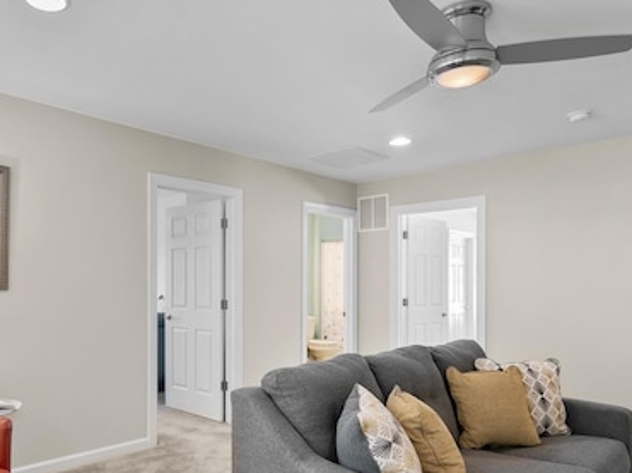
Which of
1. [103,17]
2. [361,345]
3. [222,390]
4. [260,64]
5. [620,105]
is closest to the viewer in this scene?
[103,17]

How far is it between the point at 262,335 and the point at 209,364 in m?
0.56

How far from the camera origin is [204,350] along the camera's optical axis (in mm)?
4622

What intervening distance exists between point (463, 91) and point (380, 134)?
857 millimetres

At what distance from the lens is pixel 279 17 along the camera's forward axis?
7.84 feet

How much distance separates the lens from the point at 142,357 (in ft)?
11.8

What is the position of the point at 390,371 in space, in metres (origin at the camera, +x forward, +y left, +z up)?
(2.39, -0.33, -0.63)

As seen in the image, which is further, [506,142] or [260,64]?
[506,142]

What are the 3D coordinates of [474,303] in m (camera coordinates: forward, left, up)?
(5.12, -1.44, -0.65)

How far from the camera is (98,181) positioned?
136 inches

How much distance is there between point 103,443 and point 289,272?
239cm

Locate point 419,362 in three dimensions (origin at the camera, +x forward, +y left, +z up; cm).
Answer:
(260, -49, -63)

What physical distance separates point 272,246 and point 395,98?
2462 mm

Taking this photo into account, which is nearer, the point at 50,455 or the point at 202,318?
the point at 50,455

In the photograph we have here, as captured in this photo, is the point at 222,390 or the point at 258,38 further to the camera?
the point at 222,390

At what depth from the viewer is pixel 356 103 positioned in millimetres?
3483

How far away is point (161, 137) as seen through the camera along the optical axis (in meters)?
3.94

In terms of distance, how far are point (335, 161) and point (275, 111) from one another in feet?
4.59

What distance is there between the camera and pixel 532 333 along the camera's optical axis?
4711mm

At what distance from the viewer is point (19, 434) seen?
2804 mm

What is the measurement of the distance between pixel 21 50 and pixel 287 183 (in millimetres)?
2874

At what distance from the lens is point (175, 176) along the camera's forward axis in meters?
4.01

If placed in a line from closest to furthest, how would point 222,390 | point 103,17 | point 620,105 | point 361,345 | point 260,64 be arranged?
point 103,17 < point 260,64 < point 620,105 < point 222,390 < point 361,345
